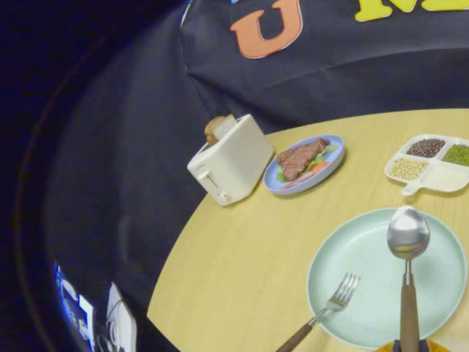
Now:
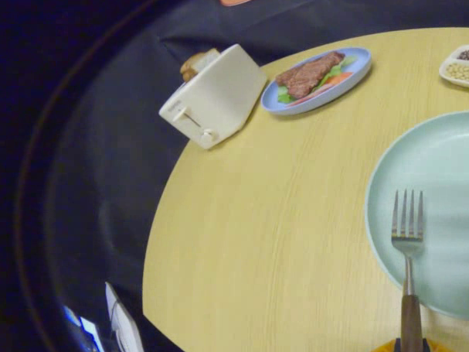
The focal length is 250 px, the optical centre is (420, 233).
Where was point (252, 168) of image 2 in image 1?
[252, 231]
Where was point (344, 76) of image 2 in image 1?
[323, 164]
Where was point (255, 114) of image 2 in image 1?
[258, 187]
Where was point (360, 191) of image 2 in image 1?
[312, 261]
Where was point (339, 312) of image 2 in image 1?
[285, 333]
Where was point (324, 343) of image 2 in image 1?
[274, 350]
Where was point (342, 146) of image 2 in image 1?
[309, 227]
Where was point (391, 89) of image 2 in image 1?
[351, 182]
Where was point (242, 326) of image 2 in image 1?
[228, 334]
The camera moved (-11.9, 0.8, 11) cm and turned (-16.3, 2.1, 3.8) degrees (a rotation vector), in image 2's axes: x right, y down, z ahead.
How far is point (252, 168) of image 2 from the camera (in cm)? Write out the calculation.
In image 1: (252, 231)
Lens distortion: too large to triangulate
Estimated depth ≈ 27.8 cm
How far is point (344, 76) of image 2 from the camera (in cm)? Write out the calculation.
In image 1: (323, 164)
Lens distortion: too large to triangulate
Estimated depth ≈ 30.6 cm
